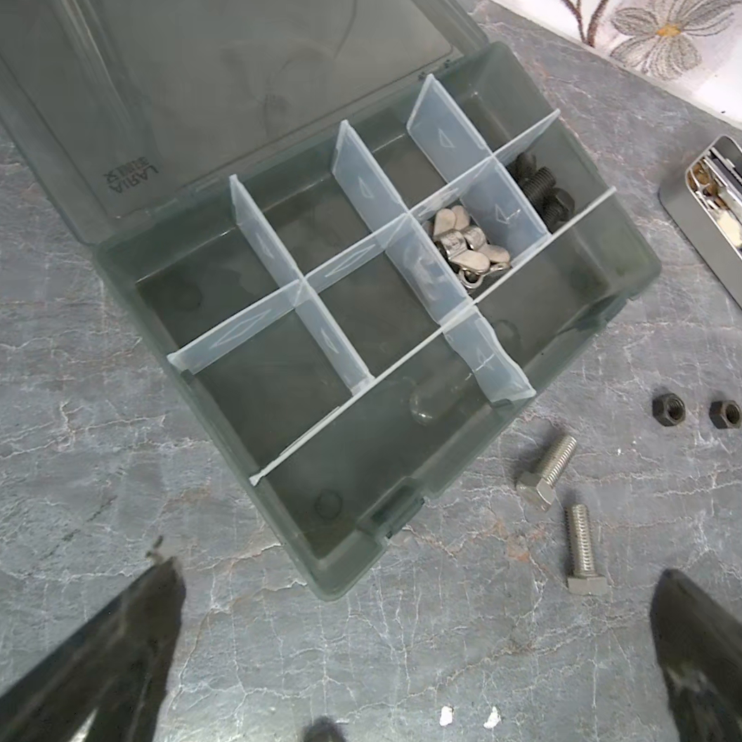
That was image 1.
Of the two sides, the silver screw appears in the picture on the right.
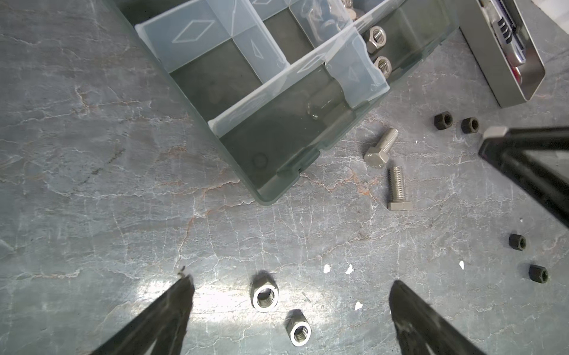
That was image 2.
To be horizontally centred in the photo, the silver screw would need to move left.
